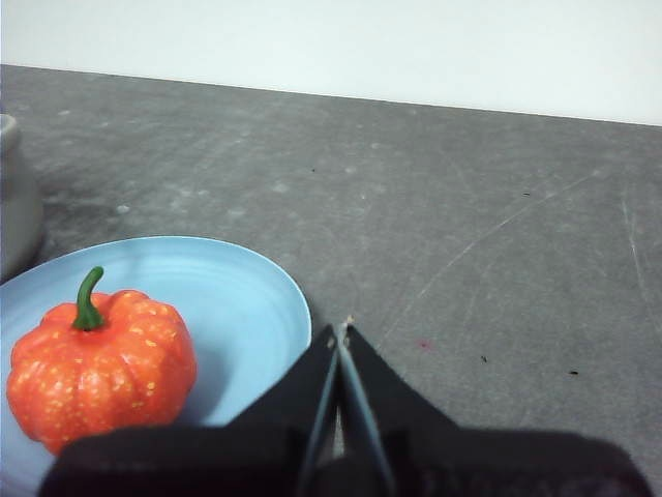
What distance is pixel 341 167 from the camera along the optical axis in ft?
1.71

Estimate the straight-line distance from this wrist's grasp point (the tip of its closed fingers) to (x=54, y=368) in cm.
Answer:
13.4

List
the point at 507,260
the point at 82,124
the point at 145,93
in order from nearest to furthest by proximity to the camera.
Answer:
the point at 507,260, the point at 82,124, the point at 145,93

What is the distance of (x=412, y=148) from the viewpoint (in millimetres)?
573

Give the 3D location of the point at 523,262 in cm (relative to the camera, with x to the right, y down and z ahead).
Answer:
(14.8, 1.2, 37.6)

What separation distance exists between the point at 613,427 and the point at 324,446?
22.2 cm

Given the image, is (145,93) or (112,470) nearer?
(112,470)

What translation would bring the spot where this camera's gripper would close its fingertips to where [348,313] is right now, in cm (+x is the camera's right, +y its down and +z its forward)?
(0.6, 2.0, 18.7)

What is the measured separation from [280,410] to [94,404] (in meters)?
0.14

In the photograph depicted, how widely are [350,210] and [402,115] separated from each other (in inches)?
11.96

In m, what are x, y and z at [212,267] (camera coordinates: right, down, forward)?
(-0.091, 0.015, 0.336)

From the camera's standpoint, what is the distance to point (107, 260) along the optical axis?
12.93 inches

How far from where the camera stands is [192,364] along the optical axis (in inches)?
9.32

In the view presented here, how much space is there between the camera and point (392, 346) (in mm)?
296

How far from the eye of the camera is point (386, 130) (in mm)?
624

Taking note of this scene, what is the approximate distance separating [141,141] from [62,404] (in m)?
0.44

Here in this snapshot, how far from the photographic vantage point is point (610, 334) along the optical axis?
1.015 feet

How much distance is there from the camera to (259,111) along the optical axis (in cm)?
67.2

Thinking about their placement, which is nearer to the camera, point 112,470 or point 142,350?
point 112,470

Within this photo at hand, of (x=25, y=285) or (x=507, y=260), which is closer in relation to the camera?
(x=25, y=285)

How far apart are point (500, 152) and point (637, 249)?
218 millimetres

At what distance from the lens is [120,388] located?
19.4cm

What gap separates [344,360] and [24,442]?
205 millimetres

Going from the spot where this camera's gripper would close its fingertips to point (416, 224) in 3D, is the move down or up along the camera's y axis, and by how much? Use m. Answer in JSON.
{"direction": "up", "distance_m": 0.047}

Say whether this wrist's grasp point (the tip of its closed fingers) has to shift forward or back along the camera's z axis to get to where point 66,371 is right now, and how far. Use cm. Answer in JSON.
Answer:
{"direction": "forward", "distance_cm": 5.9}

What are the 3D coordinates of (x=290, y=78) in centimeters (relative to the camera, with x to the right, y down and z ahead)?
(-8.0, -27.4, 75.8)

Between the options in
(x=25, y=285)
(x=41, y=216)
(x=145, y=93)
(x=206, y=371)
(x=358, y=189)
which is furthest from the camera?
(x=145, y=93)
